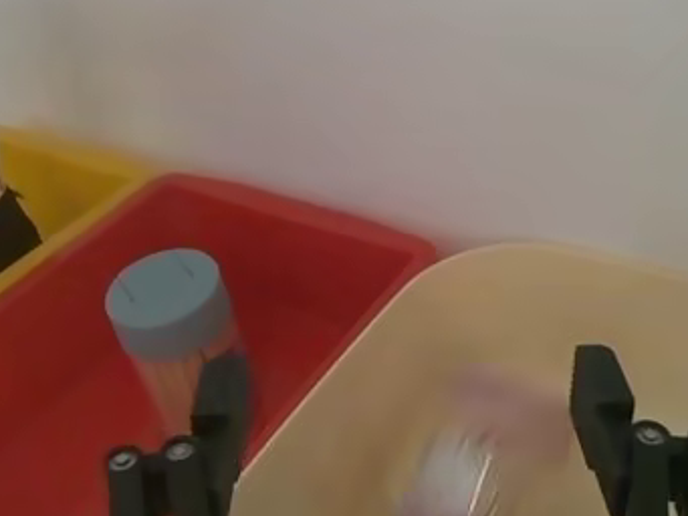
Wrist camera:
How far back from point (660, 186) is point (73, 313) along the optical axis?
4.3 inches
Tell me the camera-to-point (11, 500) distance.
14.8 inches
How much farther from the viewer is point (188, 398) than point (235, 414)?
7.8 inches
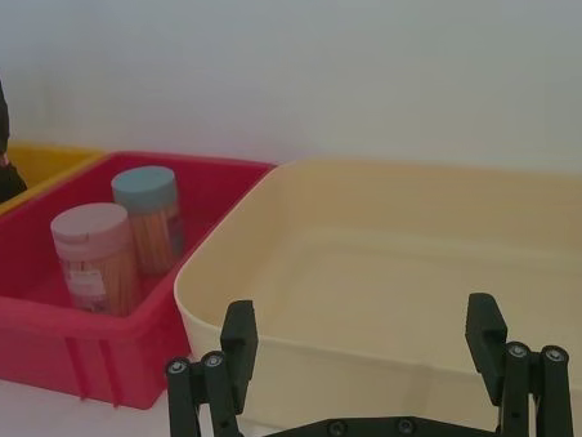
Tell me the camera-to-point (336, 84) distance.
17.8 inches
